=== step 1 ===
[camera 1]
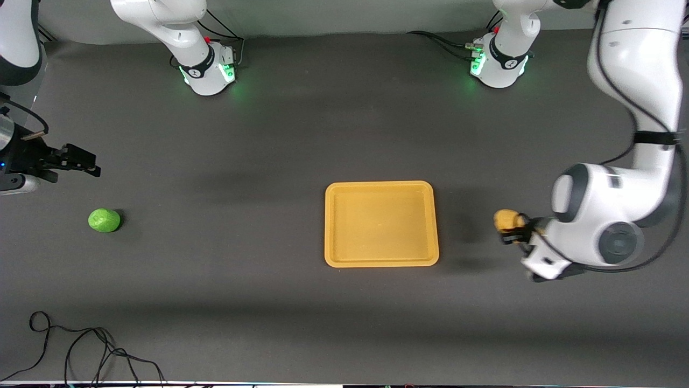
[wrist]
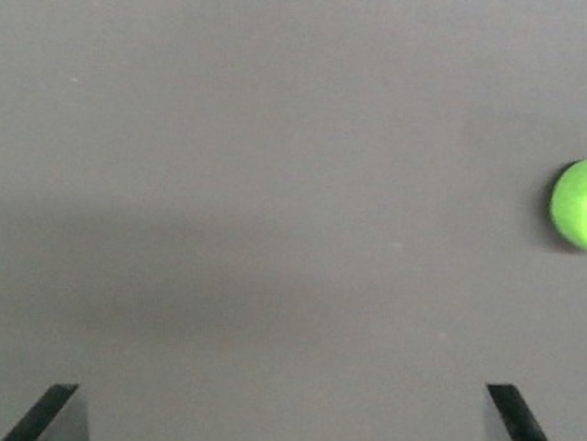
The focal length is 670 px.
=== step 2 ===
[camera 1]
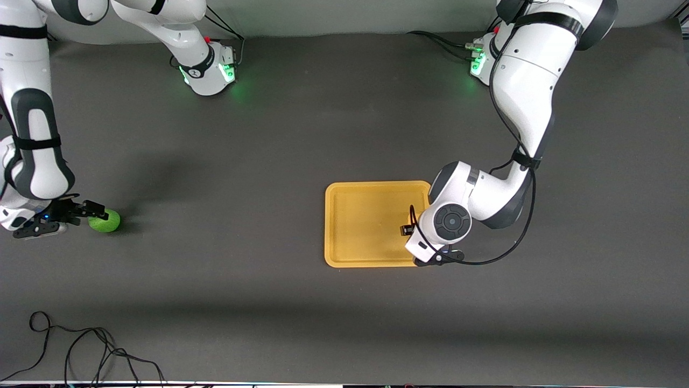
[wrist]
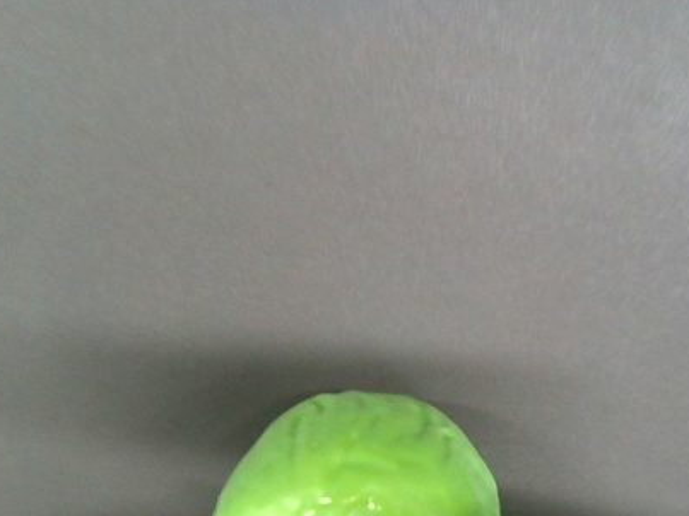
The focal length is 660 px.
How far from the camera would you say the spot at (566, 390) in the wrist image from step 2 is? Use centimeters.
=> 18.5 centimeters.
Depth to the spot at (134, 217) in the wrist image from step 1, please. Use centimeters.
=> 55.8 centimeters.
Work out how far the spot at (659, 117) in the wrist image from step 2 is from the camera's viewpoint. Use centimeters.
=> 17.9 centimeters.
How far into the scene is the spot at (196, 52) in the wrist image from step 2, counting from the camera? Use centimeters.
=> 19.8 centimeters.
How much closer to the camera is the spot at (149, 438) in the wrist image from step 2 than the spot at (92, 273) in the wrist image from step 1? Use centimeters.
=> 36.8 centimeters.
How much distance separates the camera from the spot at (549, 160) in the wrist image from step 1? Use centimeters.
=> 52.3 centimeters.
